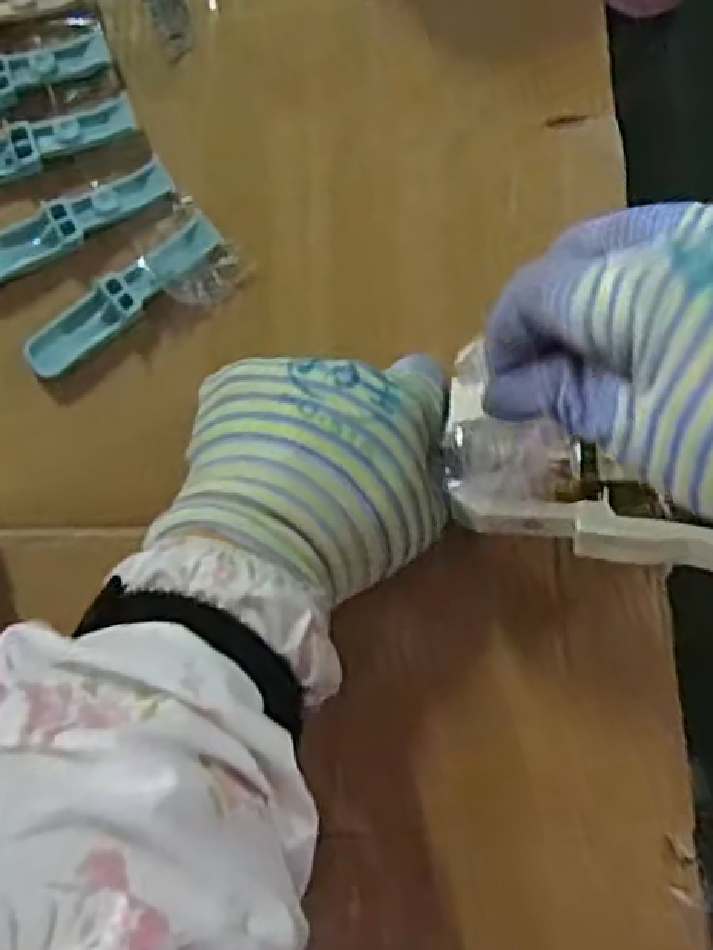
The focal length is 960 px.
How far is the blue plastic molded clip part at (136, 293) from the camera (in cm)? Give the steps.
Endpoints: (28, 366), (217, 229)
Real span ~ 10.4 cm
Span in the image = sqrt((217 - 28)**2 + (366 - 229)**2) = 233 px
Depth = focal length * real span / span in the image = 960 * 10.4 / 233 = 42.8 cm
